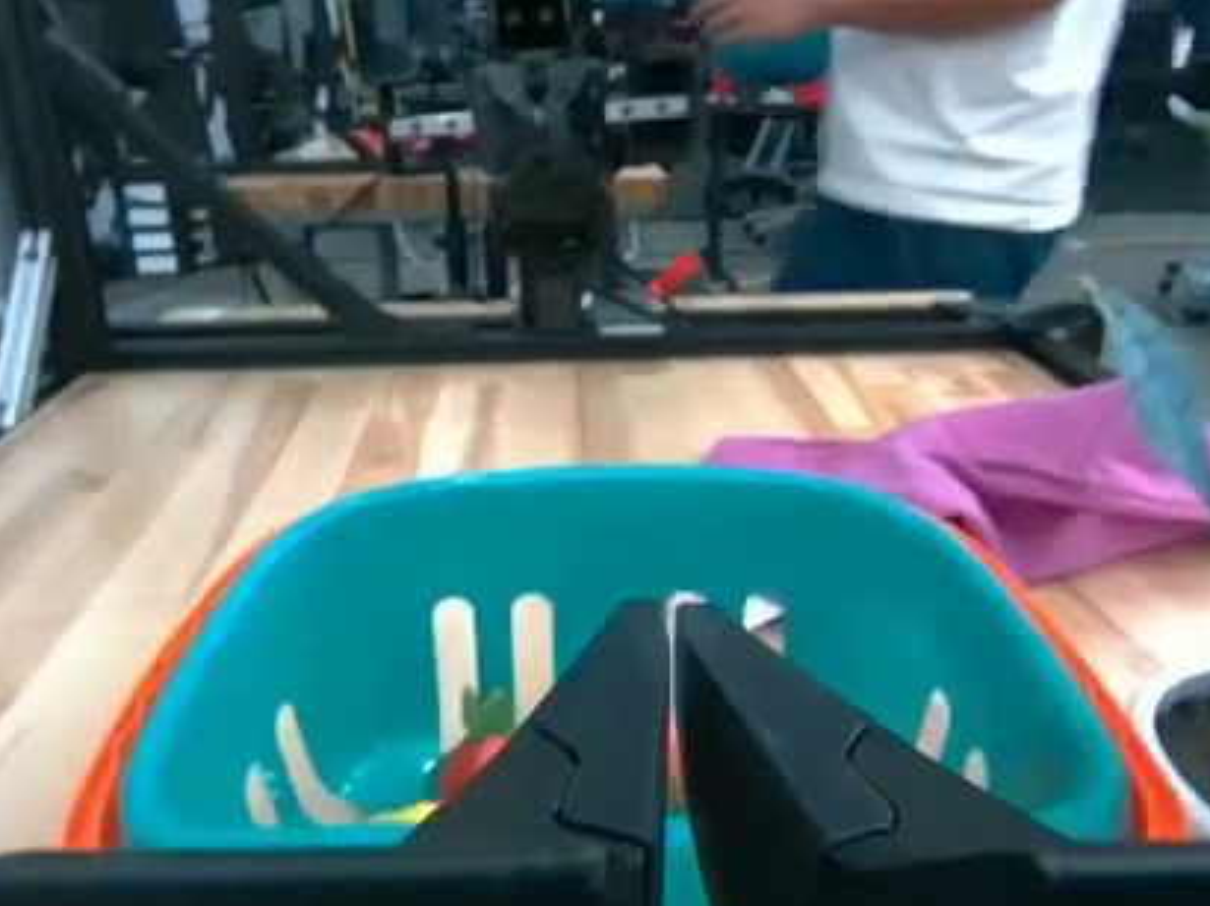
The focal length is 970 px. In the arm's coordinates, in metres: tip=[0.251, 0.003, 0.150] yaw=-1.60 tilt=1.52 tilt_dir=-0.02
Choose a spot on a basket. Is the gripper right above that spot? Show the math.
Basket: pixel (671, 535)
Where the gripper would land: below the image
Error right in the image ~ 0.011 m
Error up in the image ~ 0.189 m
Image right, in the arm's axes = (cos(yaw), sin(yaw)) = (cos(-1.60), sin(-1.60)) = (-0.029, -1.000)
Image up, in the arm's axes = (-sin(yaw), cos(yaw)) = (1.000, -0.029)
Move = error right * image right + error up * image up = 0.011 * (-0.029, -1.000) + 0.189 * (1.000, -0.029) = (0.189, -0.016) m
Target = tip + move = (0.251, 0.003) + (0.189, -0.016) = (0.440, -0.013) m
Length of the move = sqrt(0.189**2 + (-0.016)**2) = 0.190 m
Lined up (within 0.02 m)? 0.190 >= 0.02, so no
